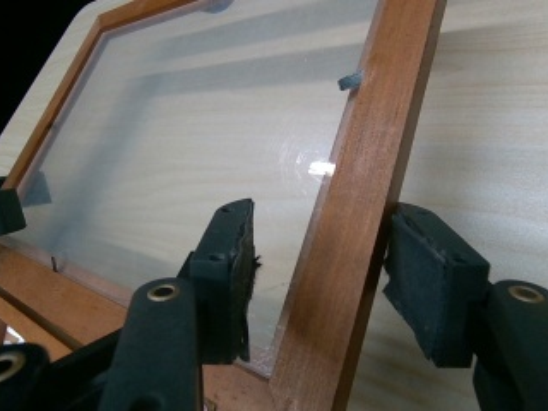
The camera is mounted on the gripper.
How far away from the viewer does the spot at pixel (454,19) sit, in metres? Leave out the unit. 0.169
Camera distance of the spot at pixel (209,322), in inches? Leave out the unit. 3.0
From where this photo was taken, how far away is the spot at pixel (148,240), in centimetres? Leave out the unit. 22.5
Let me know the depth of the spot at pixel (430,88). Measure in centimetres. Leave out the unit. 16.0
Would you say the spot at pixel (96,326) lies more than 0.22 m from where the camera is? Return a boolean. false
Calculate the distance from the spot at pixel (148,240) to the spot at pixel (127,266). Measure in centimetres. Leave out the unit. 1.9
